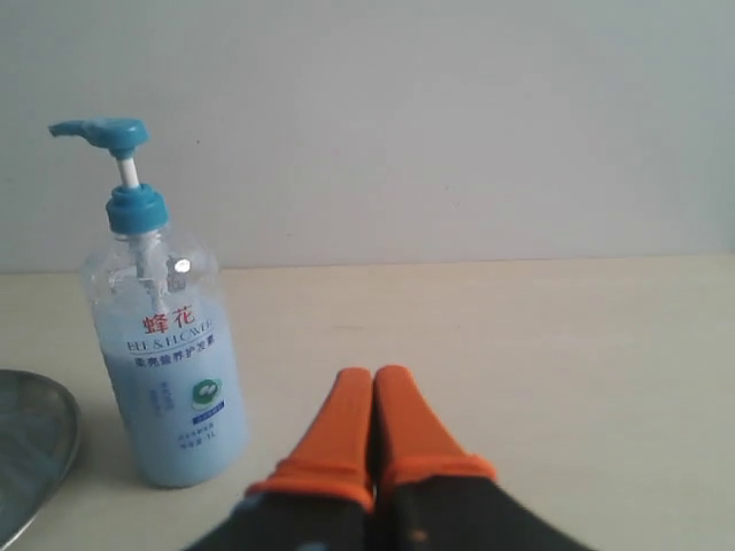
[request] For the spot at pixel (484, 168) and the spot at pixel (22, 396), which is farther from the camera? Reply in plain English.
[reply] The spot at pixel (484, 168) is deeper.
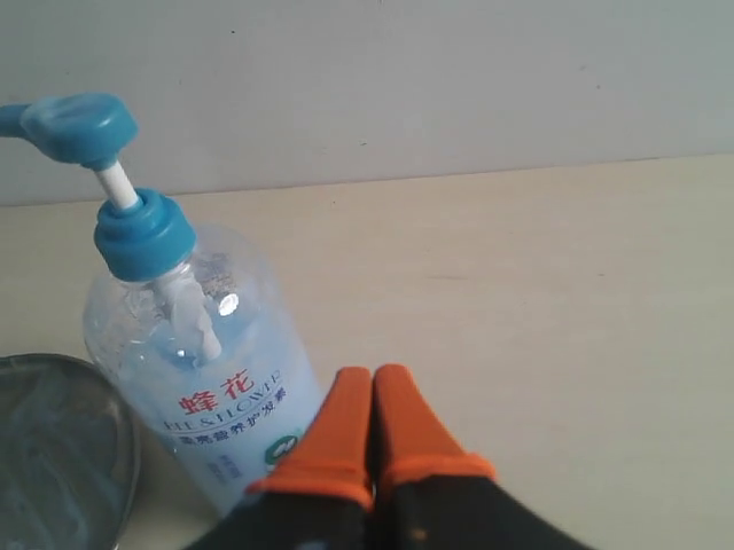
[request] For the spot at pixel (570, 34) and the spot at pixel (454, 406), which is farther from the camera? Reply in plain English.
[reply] The spot at pixel (570, 34) is deeper.
